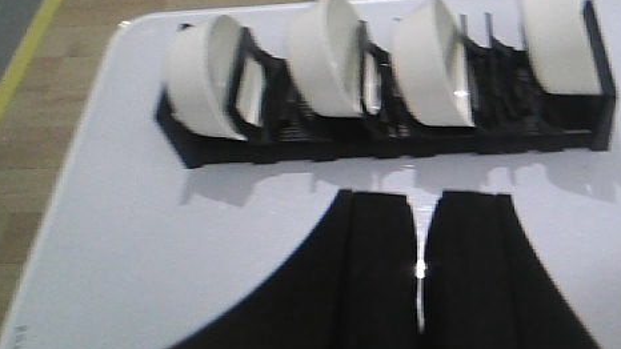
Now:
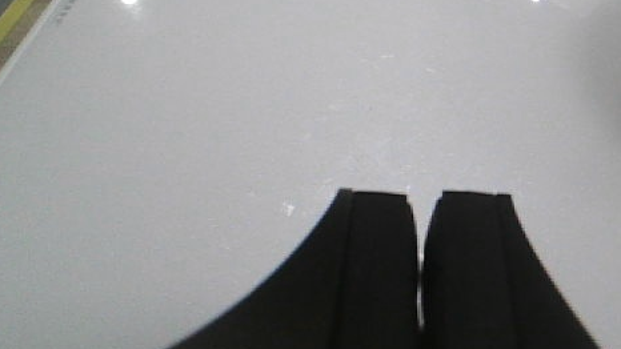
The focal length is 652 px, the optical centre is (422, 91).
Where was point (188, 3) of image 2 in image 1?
[130, 336]
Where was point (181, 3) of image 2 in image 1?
[123, 336]
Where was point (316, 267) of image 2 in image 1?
on the gripper
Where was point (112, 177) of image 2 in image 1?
out of view
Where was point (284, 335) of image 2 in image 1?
on the gripper
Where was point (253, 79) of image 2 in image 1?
out of view
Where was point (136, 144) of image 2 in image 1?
out of view
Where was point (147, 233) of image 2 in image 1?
out of view
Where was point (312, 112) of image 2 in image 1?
out of view
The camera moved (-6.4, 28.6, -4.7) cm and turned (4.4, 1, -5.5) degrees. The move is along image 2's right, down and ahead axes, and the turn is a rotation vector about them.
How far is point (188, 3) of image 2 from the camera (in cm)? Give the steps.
Match in image 1: (130, 336)
Lens distortion: small
Corrected for the turn = (130, 336) rotated by (-4.4, -1, 5.5) degrees = (81, 366)
Disparity in y = 366 - 3 = 363 px
Pixels from centre = 366 - 91 = 275 px
Depth = (focal length * move down - pixels from centre * move ahead) / disparity = (652 * 28.6 - 275 * (-4.7)) / 363 = (18647.2 - (-1292.5)) / 363 = 19939.7 / 363 = 54.9 cm
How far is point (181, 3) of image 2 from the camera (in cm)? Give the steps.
Match in image 1: (123, 336)
Lens distortion: small
Corrected for the turn = (123, 336) rotated by (-4.4, -1, 5.5) degrees = (74, 365)
Disparity in y = 365 - 3 = 362 px
Pixels from centre = 365 - 91 = 274 px
Depth = (focal length * move down - pixels from centre * move ahead) / disparity = (652 * 28.6 - 274 * (-4.7)) / 362 = (18647.2 - (-1287.8)) / 362 = 19935 / 362 = 55.1 cm
